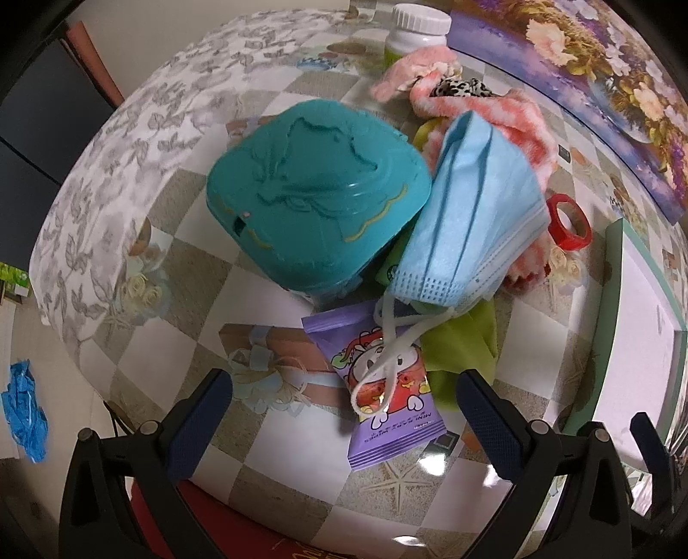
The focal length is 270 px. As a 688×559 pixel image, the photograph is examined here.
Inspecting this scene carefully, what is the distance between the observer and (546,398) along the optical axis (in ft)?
0.49

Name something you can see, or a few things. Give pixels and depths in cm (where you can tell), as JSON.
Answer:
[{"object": "blue face mask", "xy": [473, 211], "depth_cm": 9.6}, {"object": "purple snack packet", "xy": [387, 387], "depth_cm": 11.6}, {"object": "green cloth", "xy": [465, 344], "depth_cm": 13.7}, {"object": "black-and-white scrunchie", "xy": [460, 87], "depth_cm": 13.8}, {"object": "pink-and-white towel", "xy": [516, 112], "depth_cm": 10.8}, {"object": "white-capped bottle", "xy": [419, 26]}]

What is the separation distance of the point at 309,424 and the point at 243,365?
58 millimetres

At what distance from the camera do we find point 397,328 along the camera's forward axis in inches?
4.91

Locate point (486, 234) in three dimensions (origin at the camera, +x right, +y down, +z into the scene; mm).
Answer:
(63, -27, 101)

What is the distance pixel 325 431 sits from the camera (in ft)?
0.50

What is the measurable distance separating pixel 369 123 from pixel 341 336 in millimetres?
102

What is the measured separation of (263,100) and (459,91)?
0.19m

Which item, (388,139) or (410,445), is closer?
(388,139)

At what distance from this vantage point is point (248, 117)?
20.6cm

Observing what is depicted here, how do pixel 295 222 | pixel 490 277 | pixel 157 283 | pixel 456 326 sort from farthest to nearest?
1. pixel 157 283
2. pixel 456 326
3. pixel 490 277
4. pixel 295 222

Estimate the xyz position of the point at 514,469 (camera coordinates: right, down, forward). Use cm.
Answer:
(5.2, 5.2, 5.4)

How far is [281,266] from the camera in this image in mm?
88

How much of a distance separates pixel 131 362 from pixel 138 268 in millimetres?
81

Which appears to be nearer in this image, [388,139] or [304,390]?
[388,139]

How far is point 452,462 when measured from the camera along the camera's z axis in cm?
14.5

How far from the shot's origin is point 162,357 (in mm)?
162

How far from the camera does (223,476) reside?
0.14m
